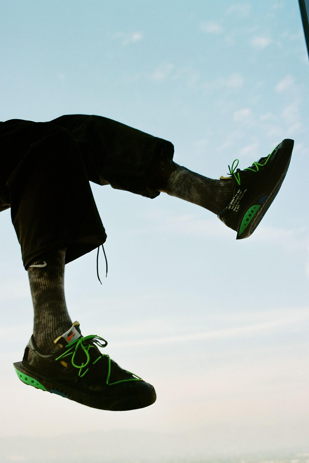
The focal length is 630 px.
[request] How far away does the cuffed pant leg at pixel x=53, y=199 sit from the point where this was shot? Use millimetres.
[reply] 1276 mm
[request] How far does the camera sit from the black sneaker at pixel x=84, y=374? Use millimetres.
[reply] 1251 mm
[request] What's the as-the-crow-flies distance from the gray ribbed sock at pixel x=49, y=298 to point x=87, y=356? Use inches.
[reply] 5.7 in
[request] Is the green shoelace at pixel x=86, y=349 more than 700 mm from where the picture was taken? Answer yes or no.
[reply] yes
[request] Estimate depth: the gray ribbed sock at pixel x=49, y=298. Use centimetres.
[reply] 129.8 cm
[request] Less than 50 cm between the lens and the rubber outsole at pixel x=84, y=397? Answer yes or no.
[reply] no
